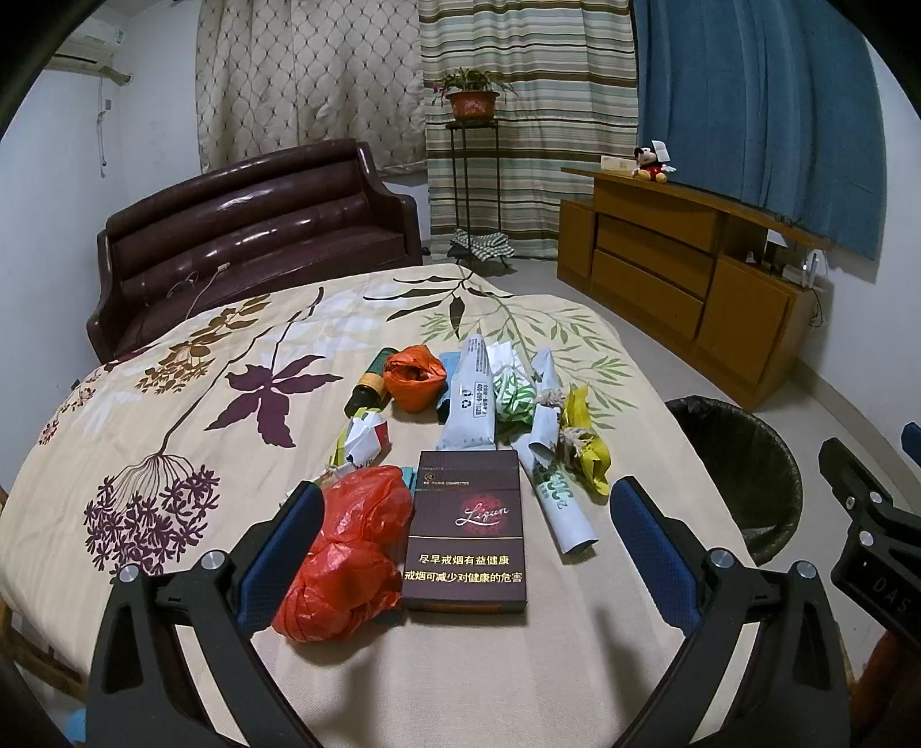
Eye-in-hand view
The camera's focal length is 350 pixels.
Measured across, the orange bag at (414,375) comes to 1.6 in.
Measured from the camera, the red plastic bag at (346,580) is 4.7 in away.
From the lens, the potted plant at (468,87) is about 55.2 in away.
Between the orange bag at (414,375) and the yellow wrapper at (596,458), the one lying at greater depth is the orange bag.
